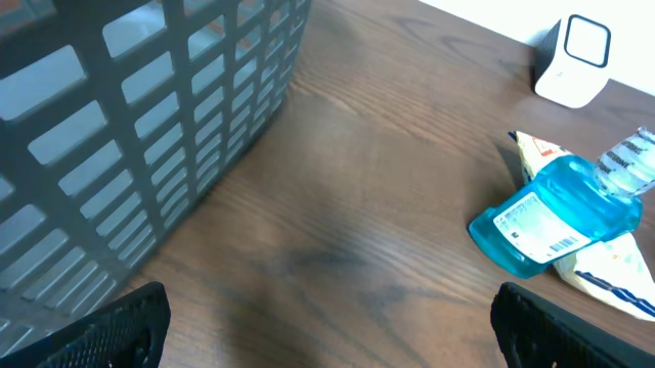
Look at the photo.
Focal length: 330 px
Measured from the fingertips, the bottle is 25.1 centimetres away.
